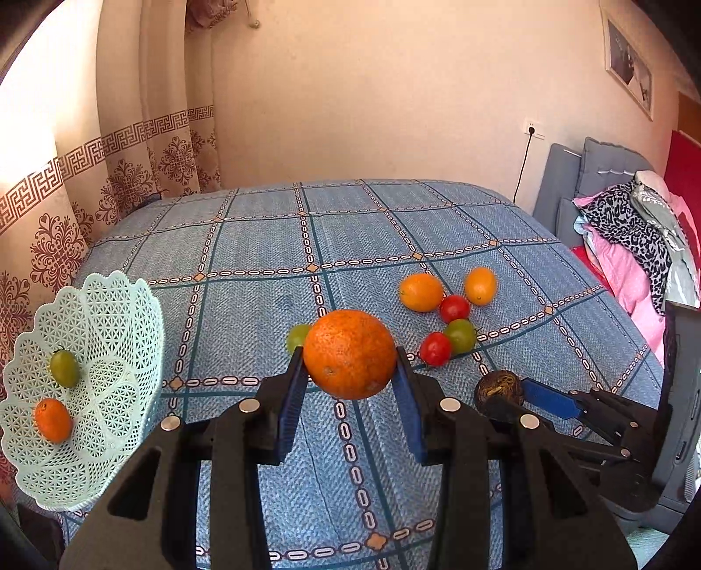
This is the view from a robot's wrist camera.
For the blue cloth located at (263, 263) versus the point at (433, 229), the deeper object is the point at (433, 229).
Between the point at (408, 251) and the basket located at (127, 307), the nearer to the camera turns out to be the basket located at (127, 307).
Along the camera's viewing axis, the point at (270, 246) is 0.318 meters out.
The point at (163, 415) lies at roughly 0.150 meters from the camera.
The distance between the lens and the point at (429, 276) is 0.249 meters.
The point at (403, 516) has a depth from the camera of 0.119 meters.
The point at (495, 296) sits 0.272 meters from the camera.
A straight line from the blue cloth located at (263, 263) to the point at (433, 229) would be 0.237 meters long.
